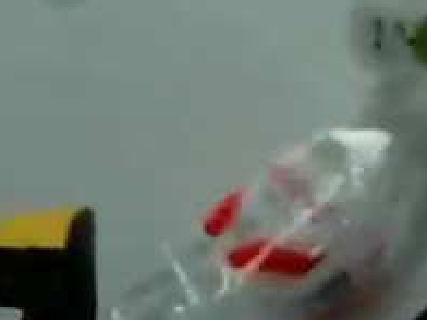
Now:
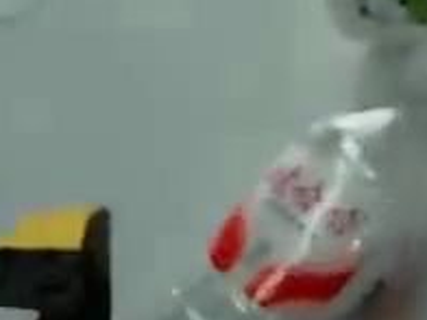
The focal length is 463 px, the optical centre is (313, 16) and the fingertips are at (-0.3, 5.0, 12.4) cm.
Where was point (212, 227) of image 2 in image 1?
[210, 202]
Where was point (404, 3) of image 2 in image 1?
[411, 43]
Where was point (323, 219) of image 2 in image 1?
[308, 210]
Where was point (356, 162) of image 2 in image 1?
[345, 170]
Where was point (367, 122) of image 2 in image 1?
[361, 139]
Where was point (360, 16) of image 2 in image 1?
[373, 49]
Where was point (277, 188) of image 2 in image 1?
[273, 177]
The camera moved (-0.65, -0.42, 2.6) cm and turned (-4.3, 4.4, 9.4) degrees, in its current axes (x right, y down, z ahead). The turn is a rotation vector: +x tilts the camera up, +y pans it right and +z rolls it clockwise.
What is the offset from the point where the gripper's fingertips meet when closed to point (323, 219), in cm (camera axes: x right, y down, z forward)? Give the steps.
Match in image 1: (308, 210)
Lens distortion: noticeable, but triangulation still works here
Corrected for the turn = (308, 210) rotated by (4.3, -4.4, -9.4) degrees = (301, 172)
Disparity in y = 172 - 219 = -47 px
Pixels from centre = 172 - 16 = 156 px
Depth = (focal length · move down - pixels from centre · move ahead) / disparity = (463 · (-0.42) - 156 · 2.6) / (-47) = (-194.46 - 405.6) / (-47) = -600.06 / (-47) = 12.8 cm
Right of the camera ≈ 0.3 cm
Down from the camera ≈ 6.0 cm
From the fingertips = (right, down, depth) - fingertips = (0.3, 6.0, 12.8) - (-0.3, 5.0, 12.4) = (0.6, 1.0, 0.4) cm
Would the fingertips close on that exact spot? maybe
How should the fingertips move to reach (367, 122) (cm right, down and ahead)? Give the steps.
Match in image 1: (361, 139)
Lens distortion: small
Corrected for the turn = (361, 139) rotated by (4.3, -4.4, -9.4) degrees = (341, 96)
Disparity in x = 341 - 367 = -26 px
Pixels from centre = 341 - 313 = 28 px
Depth = (focal length · move right - pixels from centre · move ahead) / disparity = (463 · (-0.65) - 28 · 2.6) / (-26) = (-300.95 - 72.8) / (-26) = -373.75 / (-26) = 14.4 cm
Right of the camera = (x - centre x) · depth / focal length = (367 - 313) · 14.4 / 463 = 1.7 cm
Down from the camera = (y - centre y) · depth / focal length = (122 - 16) · 14.4 / 463 = 3.3 cm
From the fingertips = (right, down, depth) - fingertips = (1.7, 3.3, 14.4) - (-0.3, 5.0, 12.4) = (2.0, -1.7, 2.0) cm
Would the fingertips close on that exact spot? no
